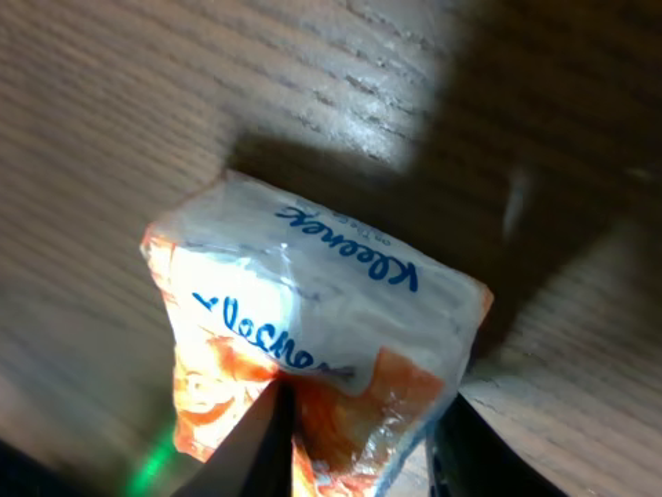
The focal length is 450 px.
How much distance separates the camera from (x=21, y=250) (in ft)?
0.433

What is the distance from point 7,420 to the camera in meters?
0.244

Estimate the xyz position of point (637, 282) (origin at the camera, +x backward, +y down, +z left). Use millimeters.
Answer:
(-67, 5, -47)

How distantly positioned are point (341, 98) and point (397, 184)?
0.64 inches

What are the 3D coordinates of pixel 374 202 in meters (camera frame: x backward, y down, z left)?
(-0.077, -0.008, -0.008)

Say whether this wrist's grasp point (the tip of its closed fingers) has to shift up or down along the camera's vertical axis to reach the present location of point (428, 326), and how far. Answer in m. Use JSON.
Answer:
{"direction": "up", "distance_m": 0.022}

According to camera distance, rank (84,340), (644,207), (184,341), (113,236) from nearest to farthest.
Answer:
(644,207) → (184,341) → (113,236) → (84,340)

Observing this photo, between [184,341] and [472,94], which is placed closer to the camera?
[472,94]

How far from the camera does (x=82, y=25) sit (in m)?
0.078

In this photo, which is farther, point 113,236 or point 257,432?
point 113,236

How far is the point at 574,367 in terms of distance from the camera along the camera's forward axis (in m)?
0.082

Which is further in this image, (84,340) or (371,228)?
(84,340)

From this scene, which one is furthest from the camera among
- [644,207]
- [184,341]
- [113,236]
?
[113,236]

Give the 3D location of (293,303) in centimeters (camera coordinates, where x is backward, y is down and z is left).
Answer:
(-7.2, 0.9, 0.6)

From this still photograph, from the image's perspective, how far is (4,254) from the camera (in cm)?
13.7

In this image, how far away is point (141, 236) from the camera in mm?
107

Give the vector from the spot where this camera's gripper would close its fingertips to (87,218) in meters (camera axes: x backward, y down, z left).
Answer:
(-0.016, -0.042, 0.062)

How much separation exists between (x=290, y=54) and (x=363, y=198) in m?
0.026

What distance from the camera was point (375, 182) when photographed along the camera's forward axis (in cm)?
7.5

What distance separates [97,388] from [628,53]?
19.0 centimetres

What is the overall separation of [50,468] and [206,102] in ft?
0.948

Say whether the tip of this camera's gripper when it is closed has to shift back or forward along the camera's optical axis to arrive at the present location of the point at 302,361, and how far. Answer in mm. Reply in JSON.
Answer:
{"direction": "back", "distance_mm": 22}

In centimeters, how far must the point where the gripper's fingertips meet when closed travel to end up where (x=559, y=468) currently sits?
5.2

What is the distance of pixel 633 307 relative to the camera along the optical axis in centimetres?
7.0

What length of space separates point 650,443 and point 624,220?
52mm

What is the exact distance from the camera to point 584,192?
63 millimetres
